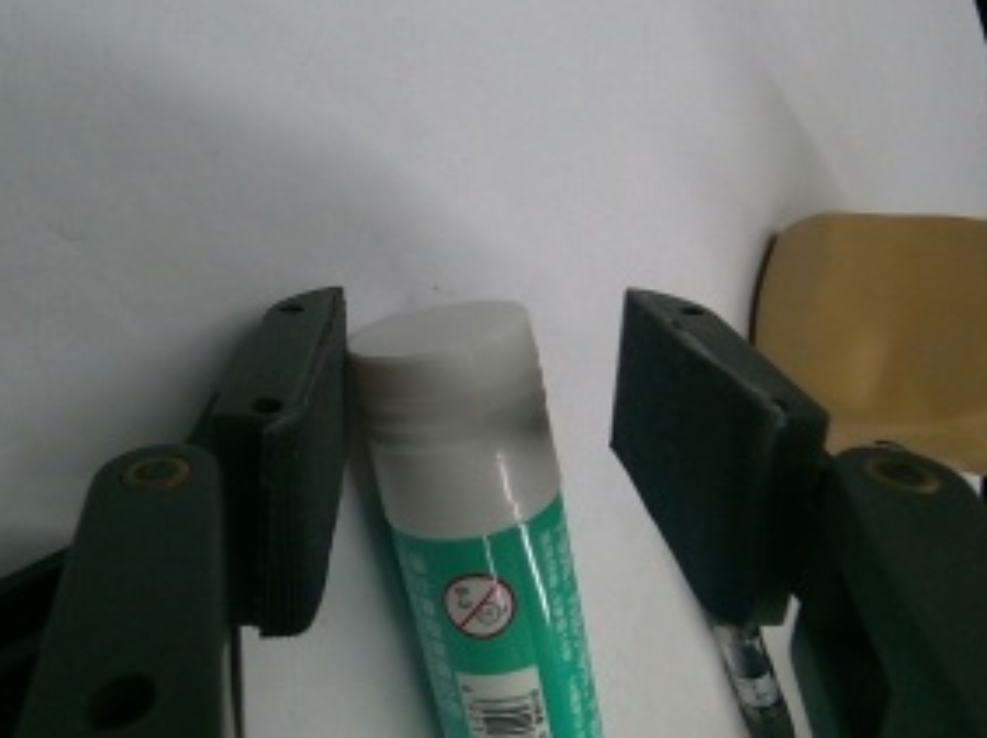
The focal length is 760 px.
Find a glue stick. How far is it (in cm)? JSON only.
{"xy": [449, 375], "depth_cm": 9.1}
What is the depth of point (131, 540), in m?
0.060
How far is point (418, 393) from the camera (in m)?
0.091
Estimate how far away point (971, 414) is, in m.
0.181
